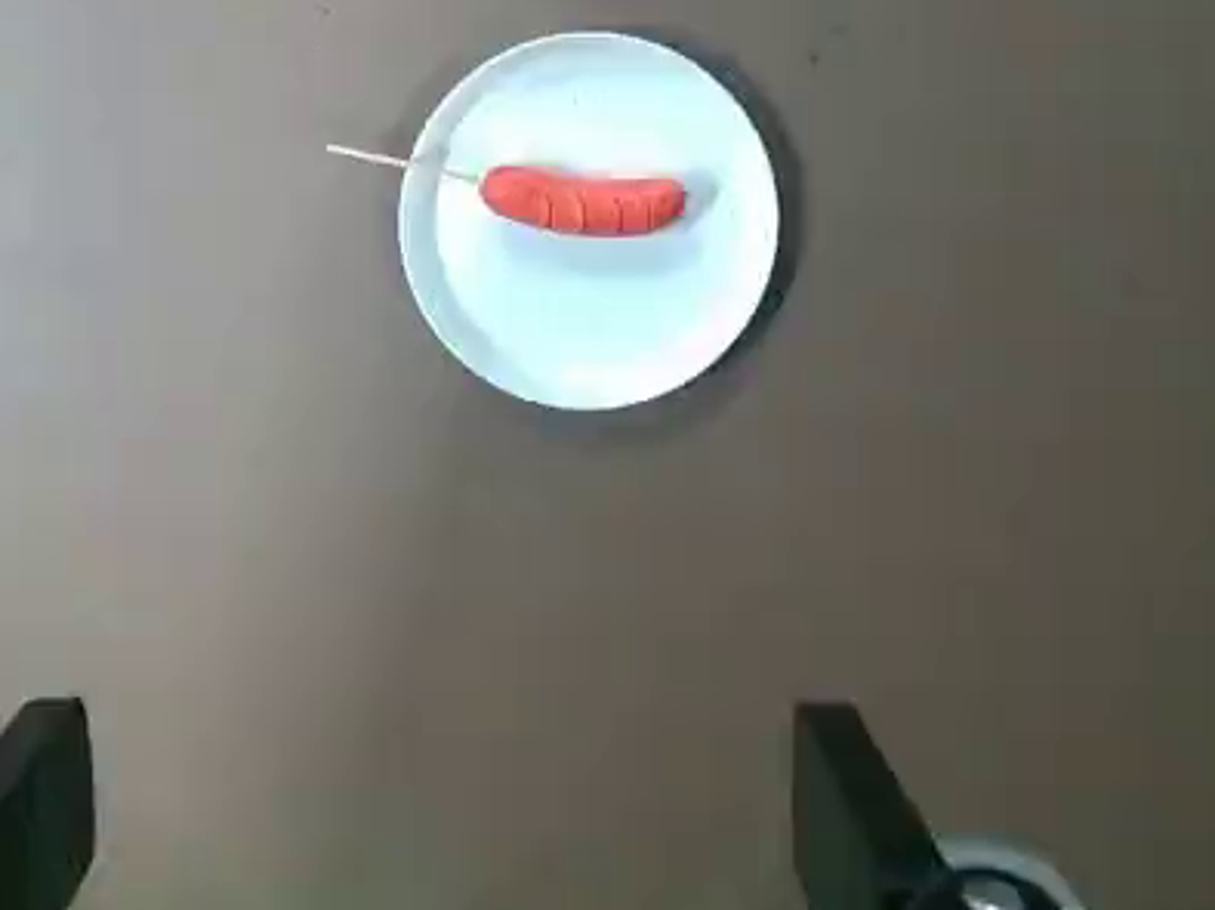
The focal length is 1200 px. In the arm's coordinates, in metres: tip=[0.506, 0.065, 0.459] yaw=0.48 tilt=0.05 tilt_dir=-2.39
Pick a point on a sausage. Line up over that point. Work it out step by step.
Sausage: pixel (528, 195)
Where the gripper would land: (541, 289)
Offset right in the picture: about -0.005 m
Offset up in the picture: about 0.048 m
Picture right, in the arm's axes = (cos(yaw), sin(yaw)) = (cos(0.48), sin(0.48)) = (0.887, 0.462)
Picture up, in the arm's axes = (-sin(yaw), cos(yaw)) = (-0.462, 0.887)
Move = offset right * picture right + offset up * picture up = -0.005 * (0.887, 0.462) + 0.048 * (-0.462, 0.887) = (-0.027, 0.040) m
Target = tip + move = (0.506, 0.065) + (-0.027, 0.040) = (0.479, 0.105) m
Length of the move = sqrt((-0.027)^2 + 0.040^2) = 0.048 m
Lined up already (within 0.02 m)? 0.048 >= 0.02, so no
